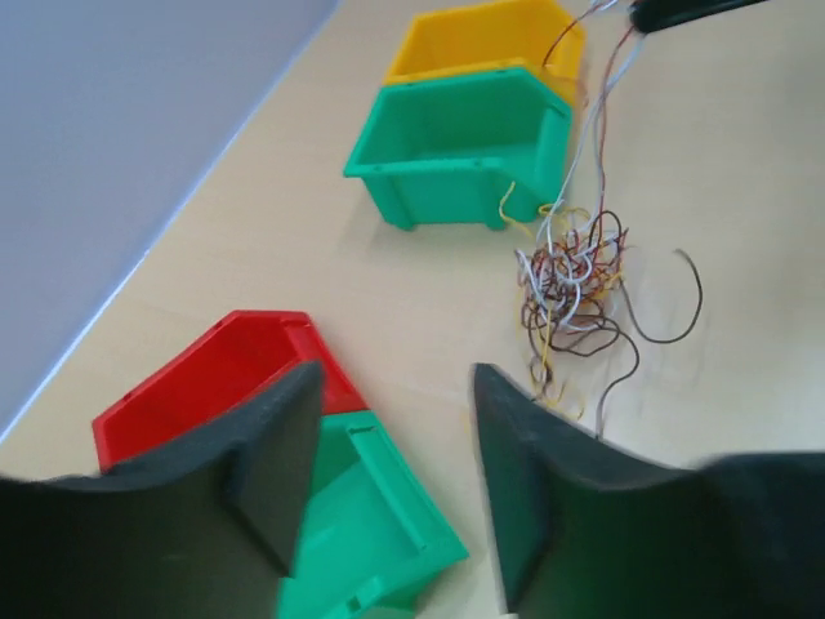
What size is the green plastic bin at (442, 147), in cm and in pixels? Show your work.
Physical size ≈ 18.6 cm
Edges: (353, 150), (566, 147)
Size in pixels = √((566 − 353)² + (150 − 147)²) = 213 px
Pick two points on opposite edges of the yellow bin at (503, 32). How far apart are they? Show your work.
Physical size ≈ 18.1 cm
Edges: (408, 34), (583, 56)
Size in pixels = √((583 − 408)² + (56 − 34)²) = 176 px
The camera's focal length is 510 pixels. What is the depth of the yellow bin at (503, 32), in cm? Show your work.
Depth = focal length × physical size / size in pixels = 510 × 18.1 / 176 = 52.4 cm
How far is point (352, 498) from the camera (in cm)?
36.3
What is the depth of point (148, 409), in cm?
39.6
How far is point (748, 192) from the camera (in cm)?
38.9
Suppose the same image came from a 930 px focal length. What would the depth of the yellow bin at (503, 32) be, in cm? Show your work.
Depth = focal length × physical size / size in pixels = 930 × 18.1 / 176 = 95.6 cm
